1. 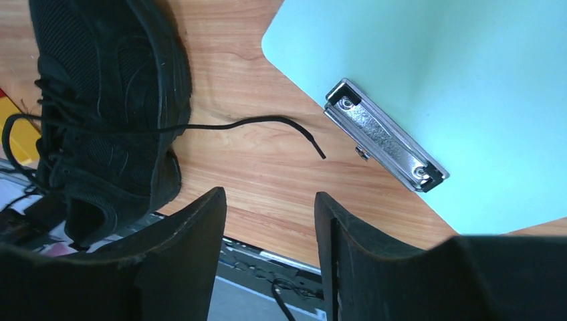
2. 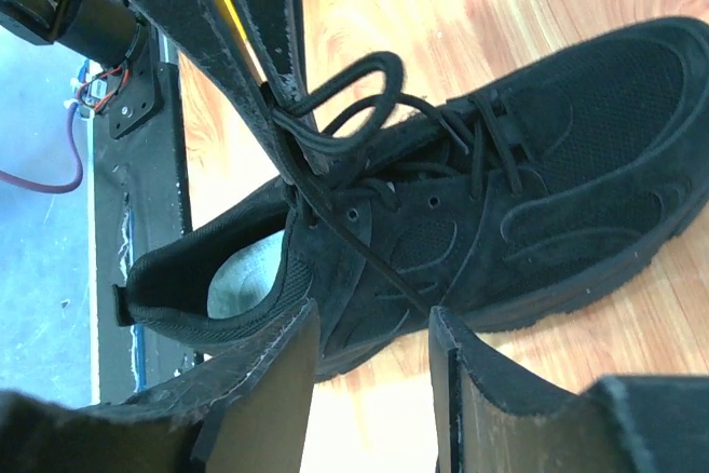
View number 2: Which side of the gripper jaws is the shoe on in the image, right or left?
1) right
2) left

1

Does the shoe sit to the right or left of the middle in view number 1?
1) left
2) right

1

